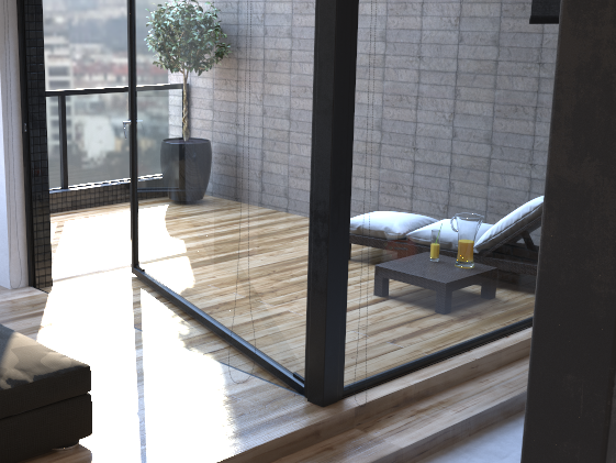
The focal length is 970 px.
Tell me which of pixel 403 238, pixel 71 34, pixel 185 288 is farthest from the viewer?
pixel 71 34

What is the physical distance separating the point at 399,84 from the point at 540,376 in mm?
3448

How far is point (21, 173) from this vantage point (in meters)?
5.96

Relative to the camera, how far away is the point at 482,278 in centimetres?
525

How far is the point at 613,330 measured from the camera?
1.04 meters

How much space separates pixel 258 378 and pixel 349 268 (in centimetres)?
75

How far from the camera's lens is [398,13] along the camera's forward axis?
4358 millimetres

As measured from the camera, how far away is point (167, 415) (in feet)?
13.9

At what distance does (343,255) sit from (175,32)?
2008 millimetres

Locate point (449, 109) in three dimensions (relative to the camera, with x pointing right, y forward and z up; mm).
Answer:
(678, 4764, 586)

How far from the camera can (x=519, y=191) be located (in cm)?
536

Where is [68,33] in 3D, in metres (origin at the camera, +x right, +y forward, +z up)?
(-10.55, 42.44, 8.72)

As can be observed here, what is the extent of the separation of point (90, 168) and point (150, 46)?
3120 mm

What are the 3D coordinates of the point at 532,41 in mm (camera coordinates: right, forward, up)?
(1160, 5187, 987)

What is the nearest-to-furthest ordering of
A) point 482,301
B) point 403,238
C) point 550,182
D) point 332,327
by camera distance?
point 550,182, point 332,327, point 403,238, point 482,301

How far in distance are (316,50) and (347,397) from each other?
1.59 m

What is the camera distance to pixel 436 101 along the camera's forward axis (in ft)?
15.3

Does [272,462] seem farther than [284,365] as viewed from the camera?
No

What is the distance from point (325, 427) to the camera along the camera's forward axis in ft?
14.0

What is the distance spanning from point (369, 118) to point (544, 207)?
3301 millimetres

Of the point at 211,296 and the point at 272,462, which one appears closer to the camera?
the point at 272,462

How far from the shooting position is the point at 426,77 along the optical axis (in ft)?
15.1

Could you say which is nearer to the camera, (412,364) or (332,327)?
(332,327)
